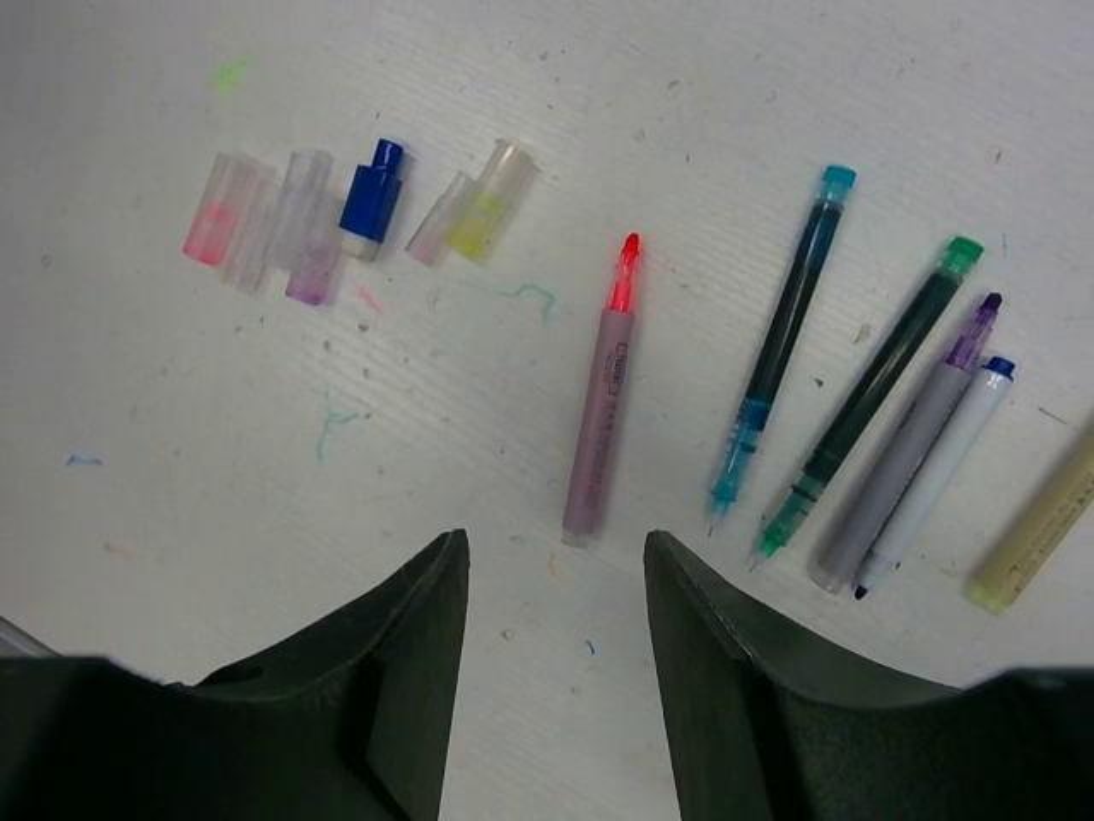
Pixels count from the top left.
The blue cap at x=373, y=192 has a width of 1.5 centimeters.
The vector from the blue cap at x=373, y=192 to the pen at x=838, y=180 has a length of 14.9 centimeters.
At full length, the blue cap at x=373, y=192 measures close to 3.3 centimeters.
